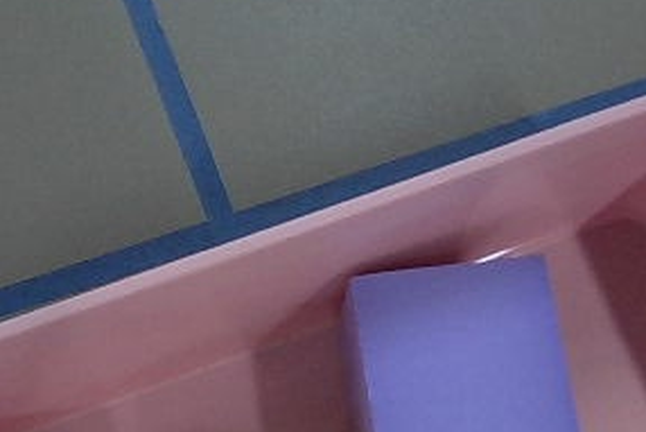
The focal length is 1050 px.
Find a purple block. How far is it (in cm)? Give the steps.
Location: (461, 367)
Edge pixels: (355, 382), (566, 358)
Apparent span = √((566 - 355)² + (382 - 358)²) = 212 px
True span ≈ 6.3 cm
Distance from the camera = focal length · true span / apparent span = 1050 · 6.3 / 212 = 31.2 cm
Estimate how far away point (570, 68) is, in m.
0.403
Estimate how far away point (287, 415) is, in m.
0.364
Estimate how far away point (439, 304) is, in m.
0.312
